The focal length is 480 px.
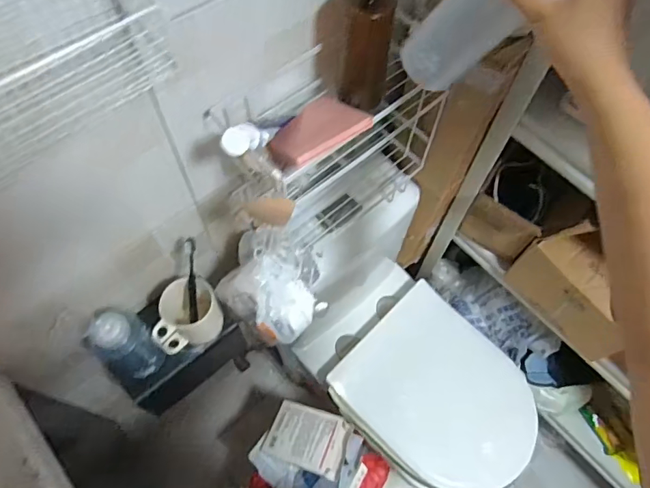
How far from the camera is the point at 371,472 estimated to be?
1.099 meters

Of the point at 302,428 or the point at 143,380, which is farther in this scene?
the point at 302,428

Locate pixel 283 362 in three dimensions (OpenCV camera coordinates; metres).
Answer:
(-0.122, 0.353, 1.425)

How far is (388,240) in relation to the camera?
1.135 metres

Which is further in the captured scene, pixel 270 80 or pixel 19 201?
pixel 270 80

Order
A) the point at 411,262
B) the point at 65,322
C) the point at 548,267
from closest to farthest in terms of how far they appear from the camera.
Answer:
1. the point at 65,322
2. the point at 548,267
3. the point at 411,262

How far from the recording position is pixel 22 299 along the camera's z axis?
0.636 m

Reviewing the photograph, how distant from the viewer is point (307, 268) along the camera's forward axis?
2.437ft

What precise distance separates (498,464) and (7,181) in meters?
1.018

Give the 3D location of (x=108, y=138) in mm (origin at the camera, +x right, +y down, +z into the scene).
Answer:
(-250, -122, 557)

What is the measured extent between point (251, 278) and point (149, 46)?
1.099 ft

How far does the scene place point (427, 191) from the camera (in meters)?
0.932

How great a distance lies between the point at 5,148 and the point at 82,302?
29.0 centimetres

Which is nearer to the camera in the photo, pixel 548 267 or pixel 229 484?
pixel 548 267

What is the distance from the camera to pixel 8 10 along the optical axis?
0.383 metres

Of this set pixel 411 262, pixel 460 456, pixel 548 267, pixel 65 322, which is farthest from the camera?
pixel 411 262

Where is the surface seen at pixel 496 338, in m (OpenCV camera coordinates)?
(0.404, 0.223, 1.114)

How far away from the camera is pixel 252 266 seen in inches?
27.57

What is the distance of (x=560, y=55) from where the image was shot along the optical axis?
359 mm

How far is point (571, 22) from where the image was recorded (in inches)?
13.85

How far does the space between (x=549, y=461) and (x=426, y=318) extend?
0.629 m

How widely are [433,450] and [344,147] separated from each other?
2.410 ft

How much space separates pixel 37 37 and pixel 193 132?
222mm
